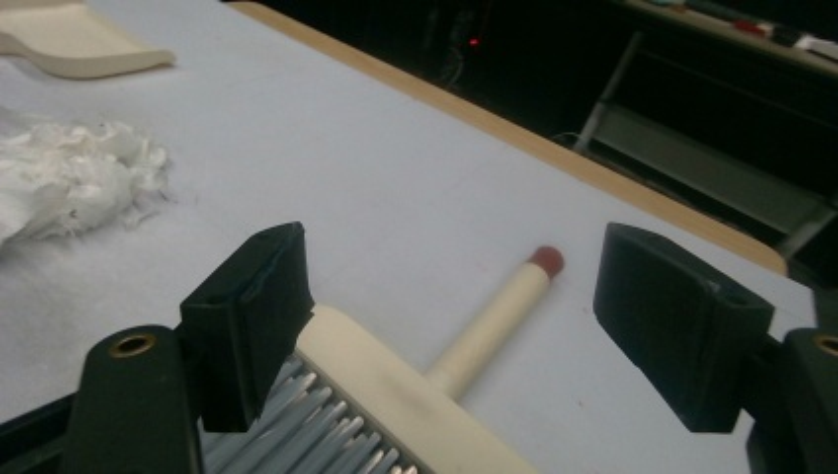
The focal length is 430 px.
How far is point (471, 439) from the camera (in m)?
0.196
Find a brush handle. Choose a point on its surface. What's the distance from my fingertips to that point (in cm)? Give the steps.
Where the fingertips would meet: pixel (452, 269), depth ~ 11.2 cm
Brush handle: pixel (463, 360), depth ~ 22.7 cm
Ahead = object depth - fingertip depth = 22.7 - 11.2 = 11.5 cm
Right of the fingertips ~ 1.5 cm
Down from the fingertips ~ 5.6 cm
Total distance = sqrt(ahead**2 + right**2 + down**2) = sqrt(11.5**2 + 1.5**2 + 5.6**2) = 12.9 cm
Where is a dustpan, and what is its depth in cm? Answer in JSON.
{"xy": [56, 34], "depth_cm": 41.2}
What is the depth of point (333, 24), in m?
1.398
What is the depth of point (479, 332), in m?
0.243
